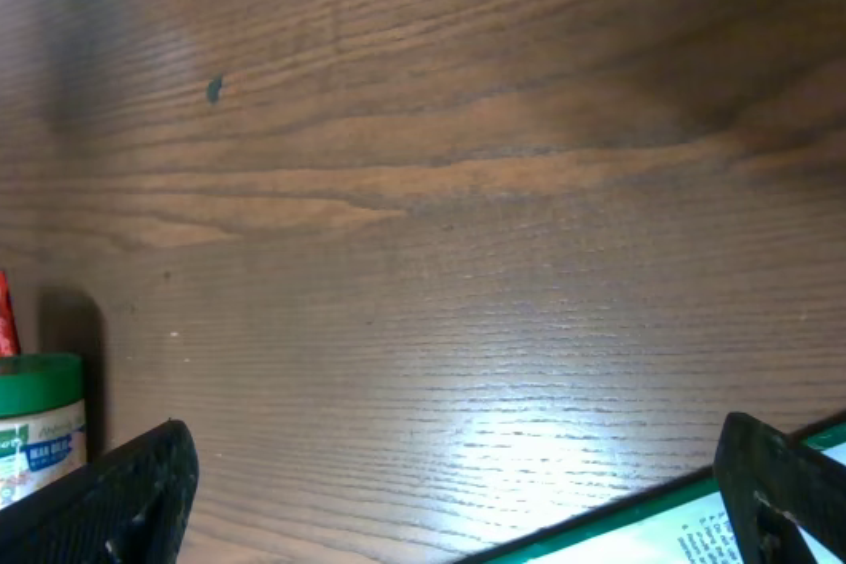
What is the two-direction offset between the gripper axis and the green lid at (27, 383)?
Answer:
left: 0.241 m, then down: 0.107 m
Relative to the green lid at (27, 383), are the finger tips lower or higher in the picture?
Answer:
lower
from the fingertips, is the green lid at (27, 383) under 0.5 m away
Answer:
yes
